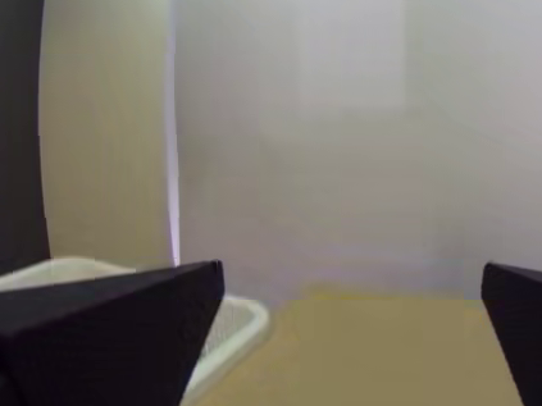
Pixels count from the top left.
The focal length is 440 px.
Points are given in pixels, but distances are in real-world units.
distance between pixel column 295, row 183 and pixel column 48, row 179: 0.813 metres
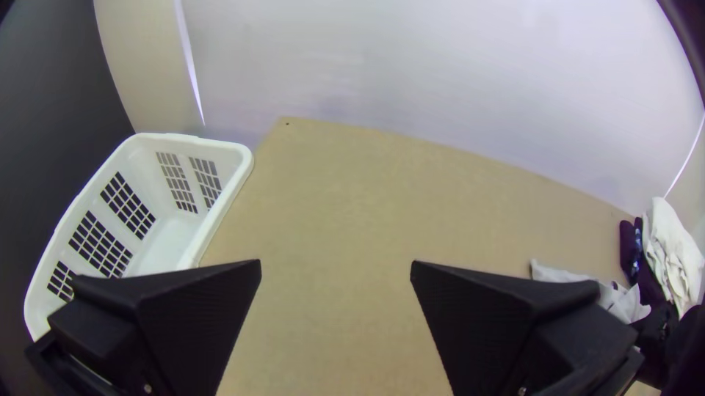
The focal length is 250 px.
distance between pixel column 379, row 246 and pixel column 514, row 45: 0.499 metres
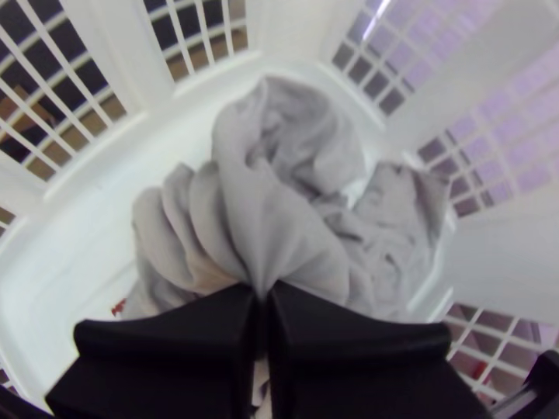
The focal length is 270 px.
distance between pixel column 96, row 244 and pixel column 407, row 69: 0.300 metres
